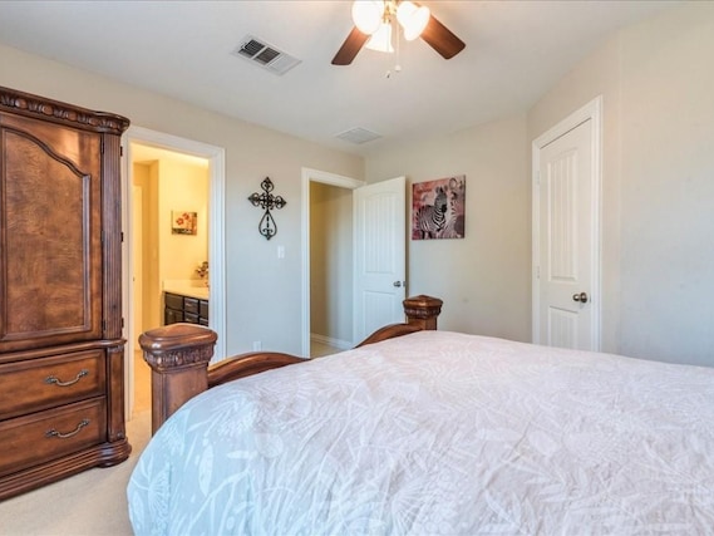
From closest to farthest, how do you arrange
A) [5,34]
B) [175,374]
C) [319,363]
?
[175,374] → [319,363] → [5,34]

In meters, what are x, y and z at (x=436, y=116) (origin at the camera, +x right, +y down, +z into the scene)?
(0.67, -1.29, 3.05)

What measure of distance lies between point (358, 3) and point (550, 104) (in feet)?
5.96

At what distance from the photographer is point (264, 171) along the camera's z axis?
130 inches

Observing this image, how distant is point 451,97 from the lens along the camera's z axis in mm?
2688

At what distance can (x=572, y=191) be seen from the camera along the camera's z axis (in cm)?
236

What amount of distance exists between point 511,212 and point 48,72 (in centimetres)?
339

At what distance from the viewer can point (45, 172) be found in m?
1.75

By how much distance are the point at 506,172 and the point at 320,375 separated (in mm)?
2745

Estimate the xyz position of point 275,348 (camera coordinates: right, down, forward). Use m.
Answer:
(-0.77, 0.76, 3.39)

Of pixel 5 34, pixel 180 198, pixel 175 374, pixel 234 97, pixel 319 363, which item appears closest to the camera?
pixel 175 374

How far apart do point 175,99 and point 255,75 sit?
0.76 meters

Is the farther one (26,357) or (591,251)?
(591,251)

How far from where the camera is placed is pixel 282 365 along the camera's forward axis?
49.6 inches

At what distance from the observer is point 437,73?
234cm

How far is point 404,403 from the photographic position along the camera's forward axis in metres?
0.88

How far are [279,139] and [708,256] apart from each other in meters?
3.17

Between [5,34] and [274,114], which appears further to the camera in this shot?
[274,114]

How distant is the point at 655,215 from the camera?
5.89 ft

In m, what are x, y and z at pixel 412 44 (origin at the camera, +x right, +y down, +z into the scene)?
(0.31, -1.26, 2.03)

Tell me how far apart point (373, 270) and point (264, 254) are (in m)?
1.25

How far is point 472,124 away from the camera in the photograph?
10.7 ft
